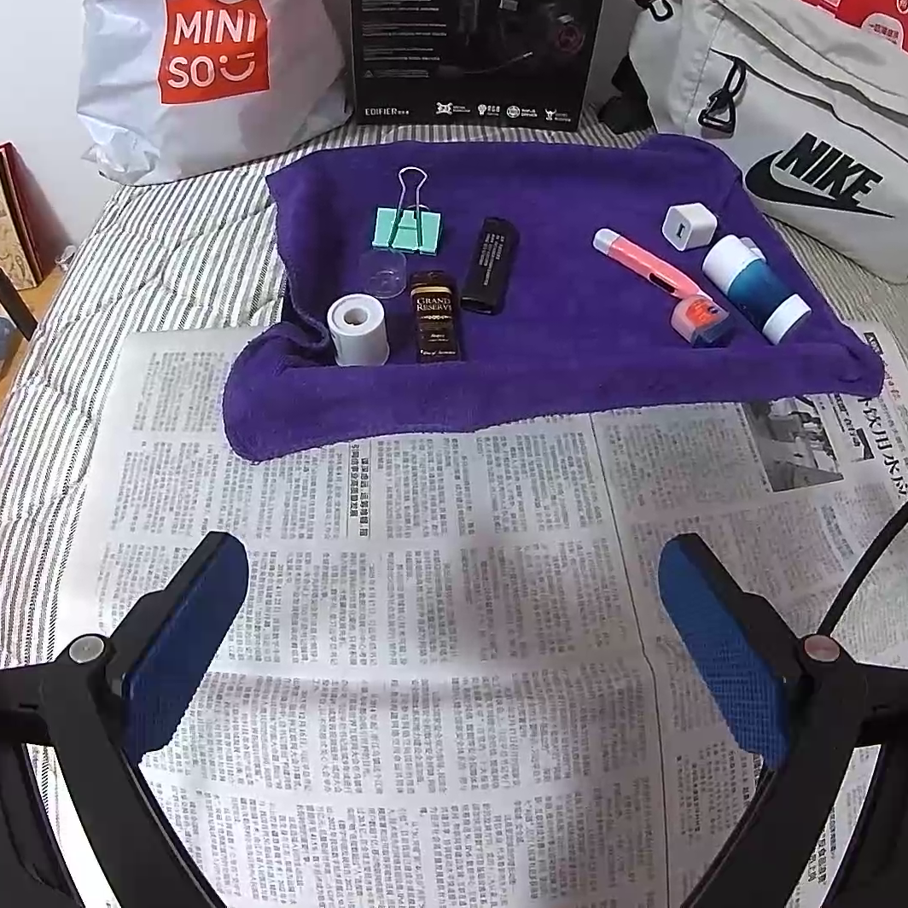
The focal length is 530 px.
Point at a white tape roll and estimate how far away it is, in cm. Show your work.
Pixel: (358, 328)
Edges: (331, 334), (386, 326)
Apparent size = √((386 - 331)² + (334 - 326)²) = 56 px
Real size ≈ 2.7 cm
Depth = focal length × real size / apparent size = 530 × 2.7 / 56 = 25.6 cm
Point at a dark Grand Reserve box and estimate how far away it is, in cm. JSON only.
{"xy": [435, 316], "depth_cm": 28.3}
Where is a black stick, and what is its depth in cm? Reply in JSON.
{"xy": [491, 264], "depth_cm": 30.7}
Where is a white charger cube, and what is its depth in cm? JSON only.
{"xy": [689, 224], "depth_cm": 32.7}
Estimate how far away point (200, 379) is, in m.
0.268
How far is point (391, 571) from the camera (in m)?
0.216
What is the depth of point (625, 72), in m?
0.459
